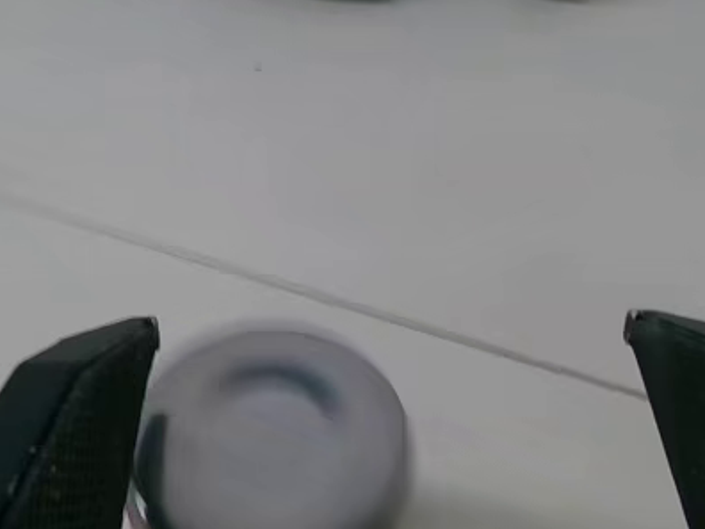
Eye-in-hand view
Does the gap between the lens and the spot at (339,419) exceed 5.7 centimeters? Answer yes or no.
yes

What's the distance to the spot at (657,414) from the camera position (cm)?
Its depth is about 9.6 centimeters.

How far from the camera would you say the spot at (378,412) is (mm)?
I'd estimate 113 millimeters.

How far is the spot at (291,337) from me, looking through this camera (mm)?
Maybe 123 millimeters.

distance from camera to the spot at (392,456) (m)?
0.109 meters or so.

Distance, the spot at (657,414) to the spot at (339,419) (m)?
About 0.046 meters.

